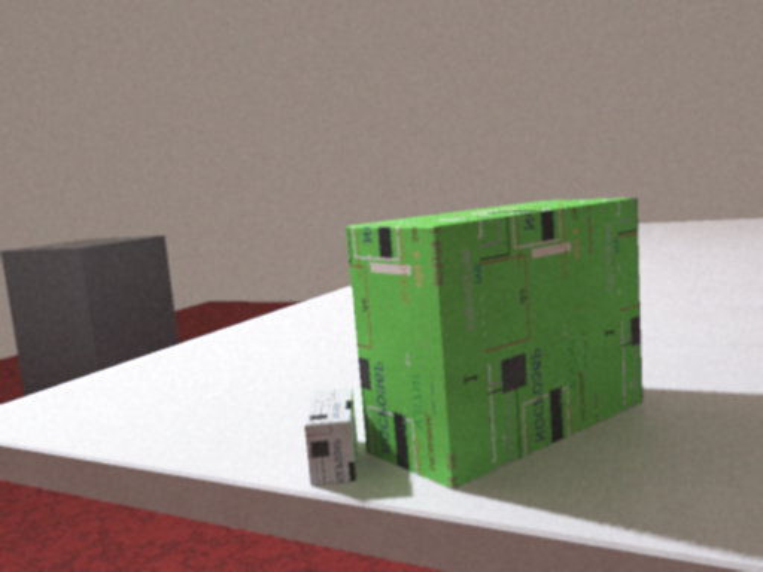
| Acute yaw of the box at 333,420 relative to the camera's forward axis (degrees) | 1° |
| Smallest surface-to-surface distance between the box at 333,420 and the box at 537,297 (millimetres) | 5 millimetres |
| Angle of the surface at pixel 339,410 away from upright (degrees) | 90° |
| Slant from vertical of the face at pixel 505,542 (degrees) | 0° |
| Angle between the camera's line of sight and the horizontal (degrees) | 9° |
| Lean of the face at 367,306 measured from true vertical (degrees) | 0° |
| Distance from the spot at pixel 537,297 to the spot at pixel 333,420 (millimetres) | 130 millimetres |
